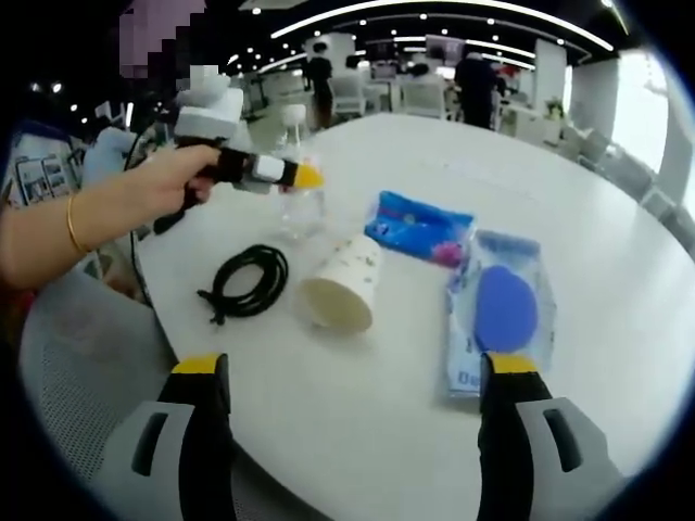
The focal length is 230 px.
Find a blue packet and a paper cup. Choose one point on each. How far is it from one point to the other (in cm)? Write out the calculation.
Blue packet: at (416, 228), depth ≈ 28.5 cm
Paper cup: at (339, 293), depth ≈ 17.6 cm
Offset in the image plane ≈ 11.2 cm
Depth offset = 28.5 − 17.6 = 10.9 cm
Straight-line distance = √(offset in the image plane² + depth offset²) = √(11.2² + 10.9²) = 15.6 cm
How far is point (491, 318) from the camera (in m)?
0.19
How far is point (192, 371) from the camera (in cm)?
7.2
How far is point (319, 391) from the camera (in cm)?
17.1
